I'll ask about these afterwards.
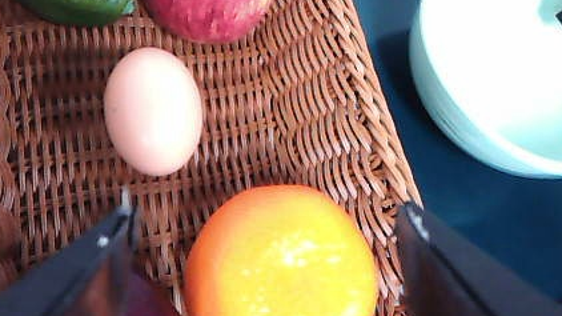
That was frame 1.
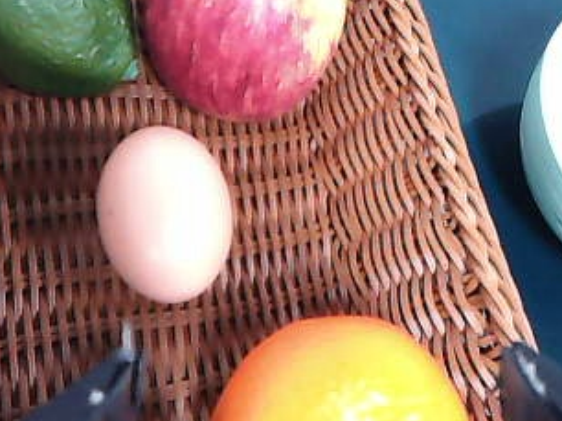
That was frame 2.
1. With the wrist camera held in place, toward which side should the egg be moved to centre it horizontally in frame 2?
Right
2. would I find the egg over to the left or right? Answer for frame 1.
Left
